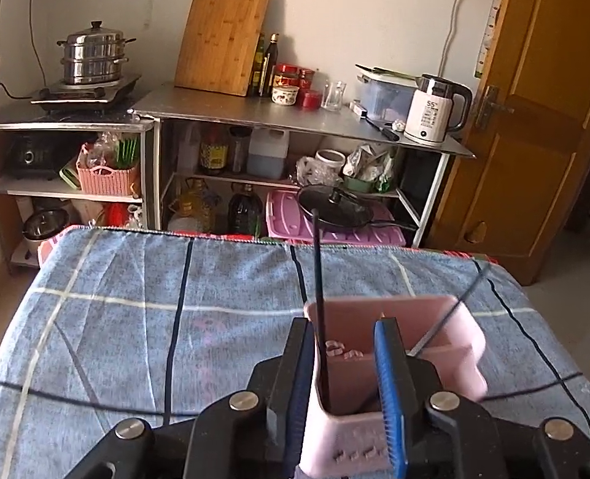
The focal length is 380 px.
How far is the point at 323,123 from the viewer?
4.104 ft

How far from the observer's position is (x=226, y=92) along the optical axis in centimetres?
141.7

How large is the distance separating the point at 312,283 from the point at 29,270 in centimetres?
136.4

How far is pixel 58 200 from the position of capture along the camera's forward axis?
1349mm

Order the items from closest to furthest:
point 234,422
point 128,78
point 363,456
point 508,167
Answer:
point 234,422
point 363,456
point 128,78
point 508,167

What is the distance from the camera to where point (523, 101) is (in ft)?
4.09

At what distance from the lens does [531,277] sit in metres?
1.81

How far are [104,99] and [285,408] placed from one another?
123.6 cm

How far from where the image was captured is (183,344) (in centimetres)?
40.3

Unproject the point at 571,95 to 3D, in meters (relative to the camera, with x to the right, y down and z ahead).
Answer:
(1.187, -0.637, 1.236)

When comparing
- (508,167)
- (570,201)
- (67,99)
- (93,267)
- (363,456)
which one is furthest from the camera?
(570,201)

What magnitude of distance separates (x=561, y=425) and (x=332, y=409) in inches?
10.38

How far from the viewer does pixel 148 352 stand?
1.262ft

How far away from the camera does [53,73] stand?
1310 millimetres

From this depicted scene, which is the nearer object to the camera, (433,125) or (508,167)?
(433,125)

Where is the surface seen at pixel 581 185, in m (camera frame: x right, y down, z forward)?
(1.449, -0.275, 1.510)

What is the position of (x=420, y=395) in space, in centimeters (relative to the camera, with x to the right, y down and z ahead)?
(2.9, 3.8, 8.2)

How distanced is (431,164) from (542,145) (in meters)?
0.56

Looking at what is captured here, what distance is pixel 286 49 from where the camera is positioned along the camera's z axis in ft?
4.68

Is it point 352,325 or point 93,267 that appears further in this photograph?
point 93,267

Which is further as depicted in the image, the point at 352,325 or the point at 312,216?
the point at 312,216

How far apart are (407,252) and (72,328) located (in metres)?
0.53
